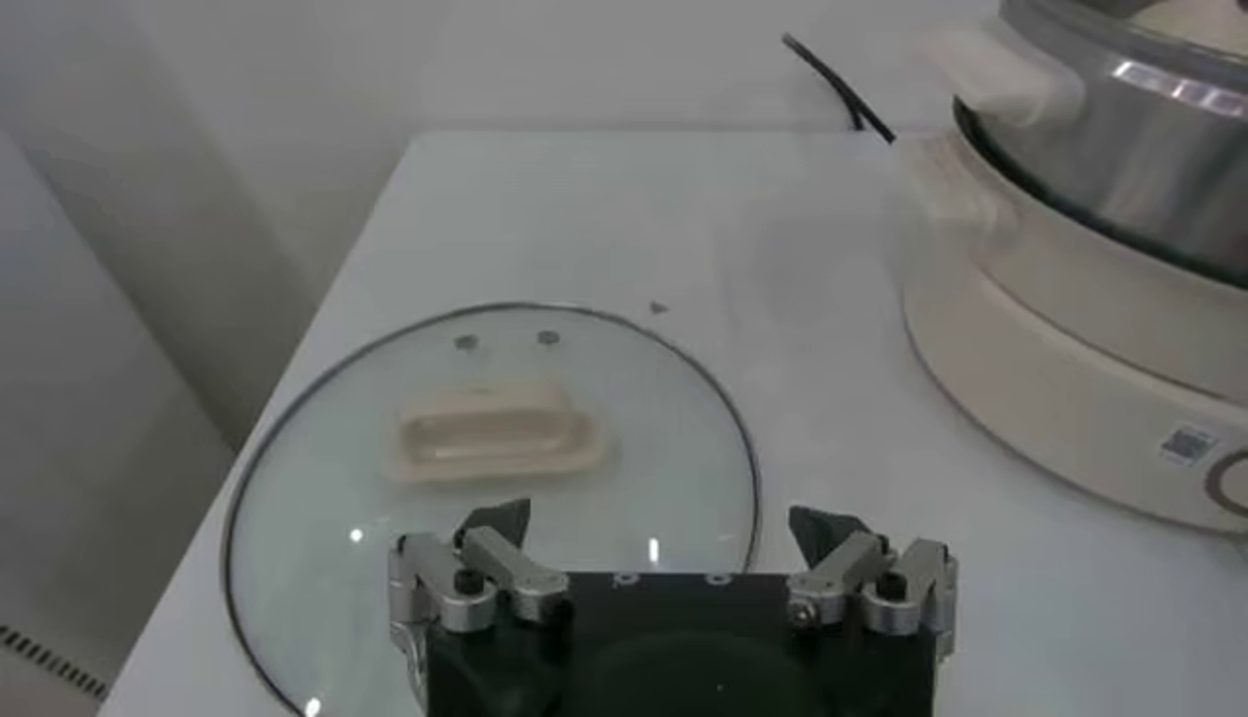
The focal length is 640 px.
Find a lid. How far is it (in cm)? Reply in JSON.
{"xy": [404, 445], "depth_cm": 32.8}
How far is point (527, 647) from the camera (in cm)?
14.1
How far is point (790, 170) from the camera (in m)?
0.593
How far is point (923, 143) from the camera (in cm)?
36.9
